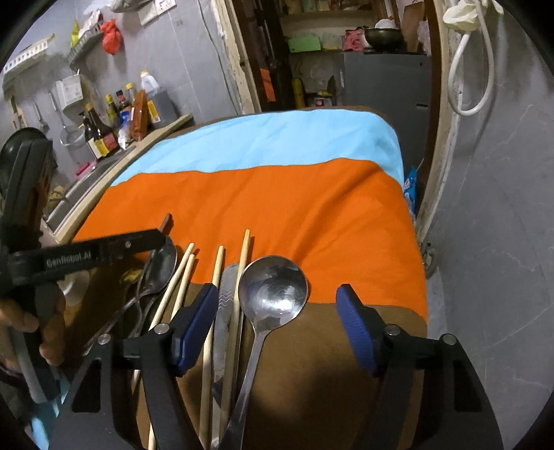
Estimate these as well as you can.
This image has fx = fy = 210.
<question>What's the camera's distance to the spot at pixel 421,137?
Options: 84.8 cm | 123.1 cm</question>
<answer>84.8 cm</answer>
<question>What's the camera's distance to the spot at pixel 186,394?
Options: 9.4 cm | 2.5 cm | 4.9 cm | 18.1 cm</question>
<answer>9.4 cm</answer>
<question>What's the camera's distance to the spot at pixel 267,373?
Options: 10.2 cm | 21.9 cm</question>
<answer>10.2 cm</answer>
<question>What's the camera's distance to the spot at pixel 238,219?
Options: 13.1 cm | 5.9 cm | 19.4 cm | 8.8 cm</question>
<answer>19.4 cm</answer>
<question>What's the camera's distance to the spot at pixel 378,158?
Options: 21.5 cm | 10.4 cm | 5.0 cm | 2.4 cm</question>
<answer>21.5 cm</answer>
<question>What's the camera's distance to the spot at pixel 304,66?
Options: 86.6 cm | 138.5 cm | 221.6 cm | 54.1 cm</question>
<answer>138.5 cm</answer>
